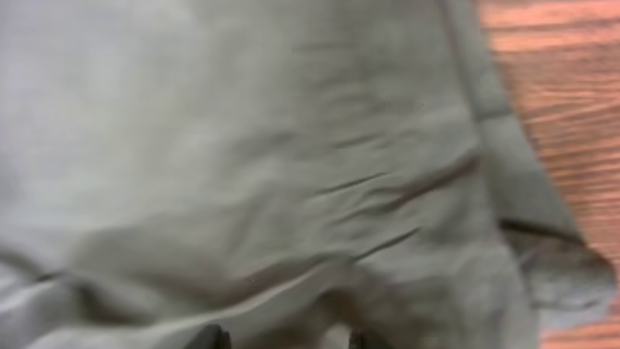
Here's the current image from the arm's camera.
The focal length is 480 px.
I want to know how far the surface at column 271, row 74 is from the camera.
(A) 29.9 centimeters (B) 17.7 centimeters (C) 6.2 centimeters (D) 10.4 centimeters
(B) 17.7 centimeters
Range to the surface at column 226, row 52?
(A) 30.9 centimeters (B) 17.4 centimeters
(B) 17.4 centimeters
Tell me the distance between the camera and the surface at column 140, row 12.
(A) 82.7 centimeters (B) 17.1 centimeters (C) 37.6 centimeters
(B) 17.1 centimeters
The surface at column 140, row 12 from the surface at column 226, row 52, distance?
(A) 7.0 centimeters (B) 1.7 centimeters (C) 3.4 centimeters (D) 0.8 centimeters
(C) 3.4 centimeters
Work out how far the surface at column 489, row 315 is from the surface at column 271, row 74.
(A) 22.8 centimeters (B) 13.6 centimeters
(B) 13.6 centimeters
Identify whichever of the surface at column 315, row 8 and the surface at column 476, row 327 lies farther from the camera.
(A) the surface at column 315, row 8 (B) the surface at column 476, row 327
(B) the surface at column 476, row 327
